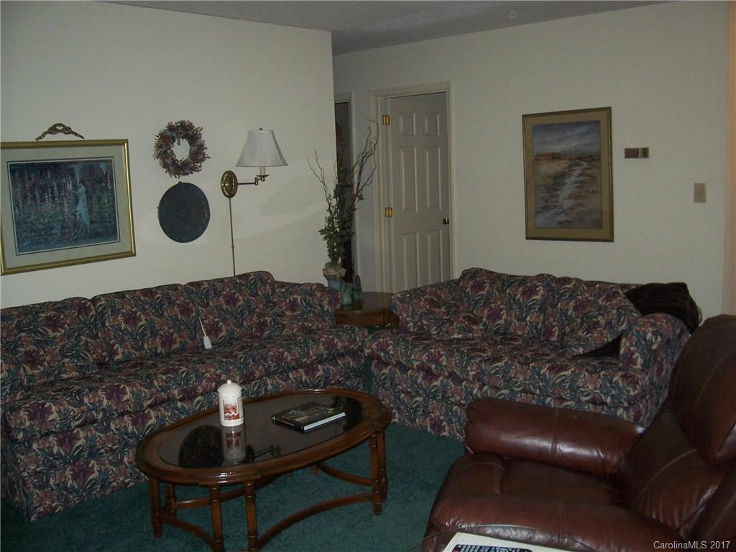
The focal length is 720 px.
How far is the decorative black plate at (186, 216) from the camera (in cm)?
455.2
